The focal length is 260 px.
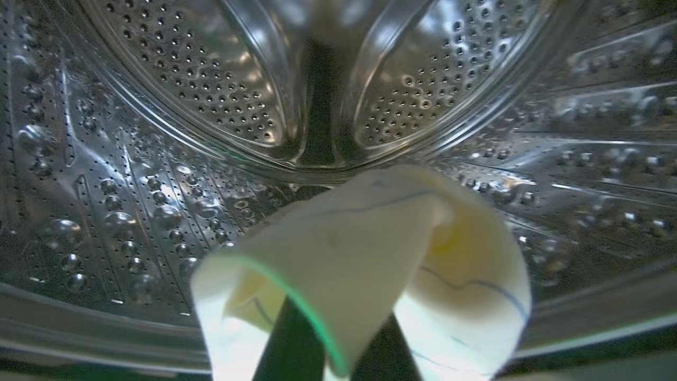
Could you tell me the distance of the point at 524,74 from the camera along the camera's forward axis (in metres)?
0.273

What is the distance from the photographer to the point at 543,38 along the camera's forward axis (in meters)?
0.256

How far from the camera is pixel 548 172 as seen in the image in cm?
23.4

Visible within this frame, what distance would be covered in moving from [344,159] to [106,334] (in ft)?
0.938

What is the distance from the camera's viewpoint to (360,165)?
36.0cm

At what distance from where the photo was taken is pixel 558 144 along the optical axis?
0.772 ft

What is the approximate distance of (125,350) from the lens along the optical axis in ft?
0.415

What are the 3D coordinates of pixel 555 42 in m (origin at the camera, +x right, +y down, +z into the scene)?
(0.216, -0.142, 0.248)

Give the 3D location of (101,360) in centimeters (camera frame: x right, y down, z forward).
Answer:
(-11.5, 8.5, 11.7)

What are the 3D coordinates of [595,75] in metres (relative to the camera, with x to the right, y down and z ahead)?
(0.226, -0.095, 0.215)

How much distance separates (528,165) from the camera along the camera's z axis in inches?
9.95

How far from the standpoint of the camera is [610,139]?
200 mm

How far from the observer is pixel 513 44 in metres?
0.271
